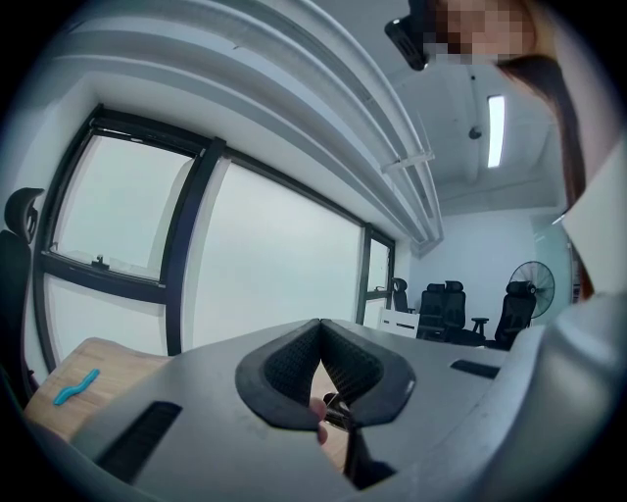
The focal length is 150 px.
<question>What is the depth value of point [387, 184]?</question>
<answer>1.27 m</answer>
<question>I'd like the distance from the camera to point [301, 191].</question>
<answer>1.11 m</answer>
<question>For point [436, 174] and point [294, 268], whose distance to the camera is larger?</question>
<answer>point [436, 174]</answer>
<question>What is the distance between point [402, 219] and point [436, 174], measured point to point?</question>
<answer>1.65 m</answer>
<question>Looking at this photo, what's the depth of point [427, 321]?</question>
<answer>1.75 m</answer>
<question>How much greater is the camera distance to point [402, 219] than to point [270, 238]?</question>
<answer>0.89 m</answer>
